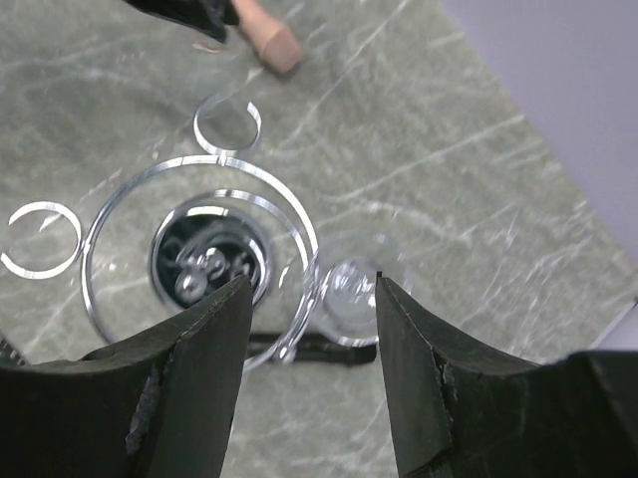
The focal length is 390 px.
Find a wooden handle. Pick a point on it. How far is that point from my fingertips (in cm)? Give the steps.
Where the fingertips would meet: at (312, 285), depth ≈ 14.9 cm
Wooden handle: at (277, 49), depth ≈ 47.1 cm
Forward = object depth - fingertip depth = 47.1 - 14.9 = 32.2 cm
Right of the fingertips ≈ -5.3 cm
Down from the fingertips ≈ -24.5 cm
Total distance = √(forward² + right² + down²) = √(32.2² + (-5.3)² + (-24.5)²) = 40.8 cm
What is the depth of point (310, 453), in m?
0.489
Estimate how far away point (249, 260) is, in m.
0.481
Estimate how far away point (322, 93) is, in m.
0.522
